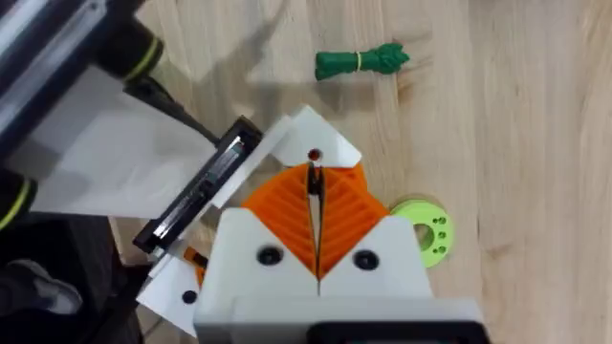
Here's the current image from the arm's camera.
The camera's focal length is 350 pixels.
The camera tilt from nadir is 14 degrees.
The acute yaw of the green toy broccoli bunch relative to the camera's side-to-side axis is 8 degrees.
